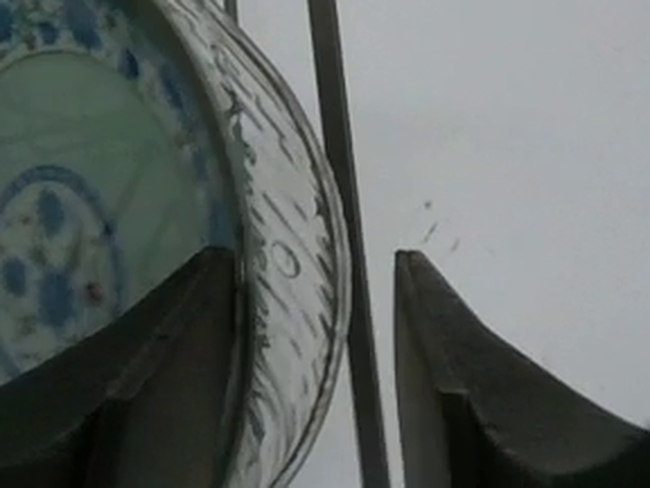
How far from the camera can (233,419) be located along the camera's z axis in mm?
154

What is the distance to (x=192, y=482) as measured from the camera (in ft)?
0.363

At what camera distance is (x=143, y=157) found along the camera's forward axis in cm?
17.7

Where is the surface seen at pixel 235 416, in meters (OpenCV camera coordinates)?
(-0.015, 0.029, 0.154)

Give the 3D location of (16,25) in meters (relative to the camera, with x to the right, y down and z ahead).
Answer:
(-0.068, -0.048, 0.194)

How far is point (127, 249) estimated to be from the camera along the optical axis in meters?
0.184

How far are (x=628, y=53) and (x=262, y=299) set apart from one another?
1.171ft

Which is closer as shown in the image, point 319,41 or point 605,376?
point 319,41

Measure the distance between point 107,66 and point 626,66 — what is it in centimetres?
34.0

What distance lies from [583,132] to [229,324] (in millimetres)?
329

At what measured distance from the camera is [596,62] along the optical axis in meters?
0.436

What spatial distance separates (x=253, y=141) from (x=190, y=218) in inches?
0.92

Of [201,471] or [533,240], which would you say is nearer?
[201,471]

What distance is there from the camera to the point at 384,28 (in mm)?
363

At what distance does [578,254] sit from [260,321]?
0.963 feet

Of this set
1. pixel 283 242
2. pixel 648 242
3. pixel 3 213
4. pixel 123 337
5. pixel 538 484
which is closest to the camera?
pixel 538 484

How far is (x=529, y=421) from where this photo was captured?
79 mm

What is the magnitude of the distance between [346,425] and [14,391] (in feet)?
0.848

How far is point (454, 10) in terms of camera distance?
1.263ft

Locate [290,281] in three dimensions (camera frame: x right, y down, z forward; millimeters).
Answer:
(-6, 6, 157)

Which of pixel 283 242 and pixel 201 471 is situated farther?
pixel 283 242

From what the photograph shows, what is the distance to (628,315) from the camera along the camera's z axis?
17.00 inches

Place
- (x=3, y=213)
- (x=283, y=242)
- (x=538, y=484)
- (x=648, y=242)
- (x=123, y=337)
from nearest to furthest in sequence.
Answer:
(x=538, y=484), (x=123, y=337), (x=283, y=242), (x=3, y=213), (x=648, y=242)
